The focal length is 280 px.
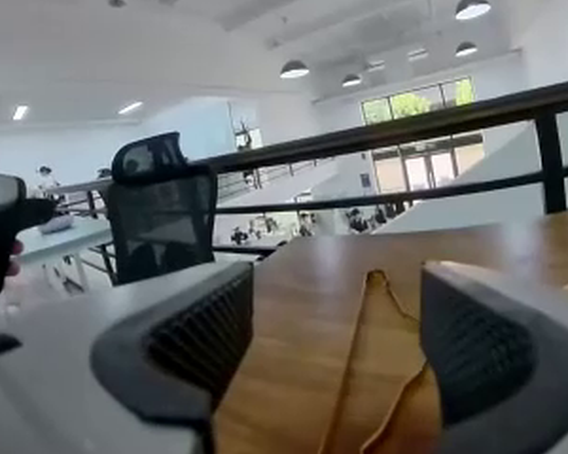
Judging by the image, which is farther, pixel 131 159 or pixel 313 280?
pixel 131 159

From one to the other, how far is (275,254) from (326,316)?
339 millimetres

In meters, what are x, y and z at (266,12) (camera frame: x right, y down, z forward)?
(-0.427, -3.512, 3.855)

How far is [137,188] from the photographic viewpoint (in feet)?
3.58

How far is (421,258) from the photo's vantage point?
0.56m

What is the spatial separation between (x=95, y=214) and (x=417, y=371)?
2.53 m

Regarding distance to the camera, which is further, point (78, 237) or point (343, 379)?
point (78, 237)

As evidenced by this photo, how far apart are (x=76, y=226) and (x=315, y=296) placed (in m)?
1.80

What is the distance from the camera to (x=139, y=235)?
1096 mm

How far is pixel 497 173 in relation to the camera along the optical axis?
170.7cm

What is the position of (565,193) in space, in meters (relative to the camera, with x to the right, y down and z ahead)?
(0.731, -0.023, 0.550)

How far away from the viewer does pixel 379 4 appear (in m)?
3.65

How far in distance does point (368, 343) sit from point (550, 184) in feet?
2.12

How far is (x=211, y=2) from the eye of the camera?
367.4cm

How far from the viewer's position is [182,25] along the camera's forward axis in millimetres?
4040

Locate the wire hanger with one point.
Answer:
(360,401)

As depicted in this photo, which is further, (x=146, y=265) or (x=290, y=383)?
(x=146, y=265)

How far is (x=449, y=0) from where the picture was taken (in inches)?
133.71
